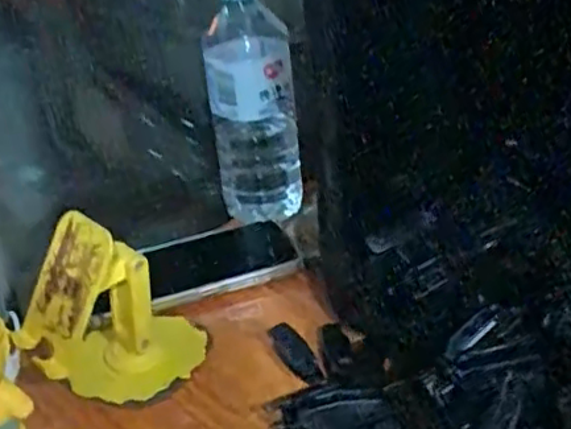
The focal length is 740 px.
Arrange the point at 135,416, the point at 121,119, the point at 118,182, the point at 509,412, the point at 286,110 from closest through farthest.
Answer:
the point at 509,412
the point at 135,416
the point at 286,110
the point at 121,119
the point at 118,182

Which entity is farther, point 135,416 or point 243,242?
point 243,242

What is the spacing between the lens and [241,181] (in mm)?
643

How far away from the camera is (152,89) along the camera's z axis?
0.698 metres

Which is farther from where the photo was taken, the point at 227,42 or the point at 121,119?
the point at 121,119

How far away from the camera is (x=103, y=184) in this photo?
804mm

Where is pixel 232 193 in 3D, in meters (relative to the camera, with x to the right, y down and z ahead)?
(-0.046, -0.019, 0.650)

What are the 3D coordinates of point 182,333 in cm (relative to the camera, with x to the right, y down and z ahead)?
(-7.3, 8.3, 52.2)

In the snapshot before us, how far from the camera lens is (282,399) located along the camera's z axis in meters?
0.456

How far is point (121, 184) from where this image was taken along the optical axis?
81.1 cm

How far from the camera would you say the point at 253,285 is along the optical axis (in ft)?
1.815

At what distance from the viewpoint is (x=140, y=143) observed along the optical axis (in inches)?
28.60

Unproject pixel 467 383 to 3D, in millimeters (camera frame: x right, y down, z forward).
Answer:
(92, 85, 380)

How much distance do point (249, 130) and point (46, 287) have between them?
0.744 feet

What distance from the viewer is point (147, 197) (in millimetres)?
803

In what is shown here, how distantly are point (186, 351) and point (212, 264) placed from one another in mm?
148

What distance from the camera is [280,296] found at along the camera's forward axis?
54.8 centimetres

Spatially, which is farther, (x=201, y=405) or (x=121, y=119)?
(x=121, y=119)

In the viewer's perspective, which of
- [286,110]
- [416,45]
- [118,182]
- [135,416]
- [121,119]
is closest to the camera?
[135,416]

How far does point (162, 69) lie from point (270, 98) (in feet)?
0.403

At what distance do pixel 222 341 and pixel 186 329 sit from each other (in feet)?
0.097

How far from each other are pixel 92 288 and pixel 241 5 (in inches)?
10.53

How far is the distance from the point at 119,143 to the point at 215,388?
0.351m
